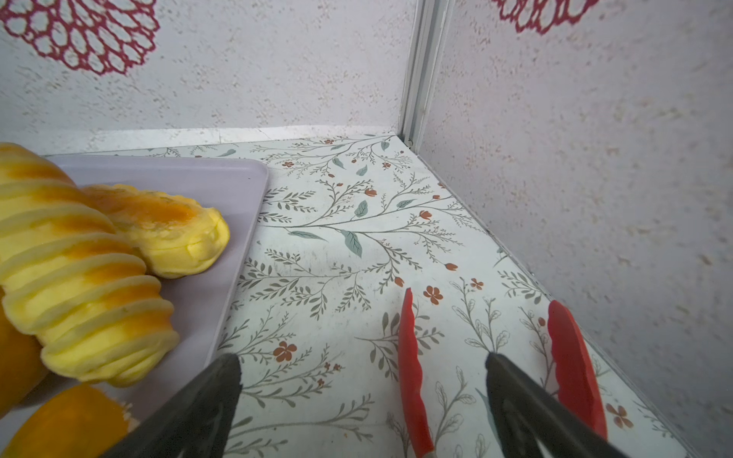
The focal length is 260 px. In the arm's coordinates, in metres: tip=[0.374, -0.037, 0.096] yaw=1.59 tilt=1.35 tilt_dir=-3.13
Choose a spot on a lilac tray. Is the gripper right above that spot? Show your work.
Lilac tray: at (227, 183)
Going straight down, the gripper lands at: (354, 438)
Gap right in the image ≈ -0.161 m
Gap up in the image ≈ 0.230 m
Image right, in the arm's axes = (cos(yaw), sin(yaw)) = (cos(1.59), sin(1.59)) = (-0.019, 1.000)
Image up, in the arm's axes = (-sin(yaw), cos(yaw)) = (-1.000, -0.019)
Move = gap right * image right + gap up * image up = -0.161 * (-0.019, 1.000) + 0.230 * (-1.000, -0.019) = (-0.227, -0.165) m
Target = tip + move = (0.374, -0.037) + (-0.227, -0.165) = (0.147, -0.202) m
Distance to move = sqrt((-0.227)^2 + (-0.165)^2) = 0.281 m
Lined up (within 0.02 m)? 0.281 >= 0.02, so no
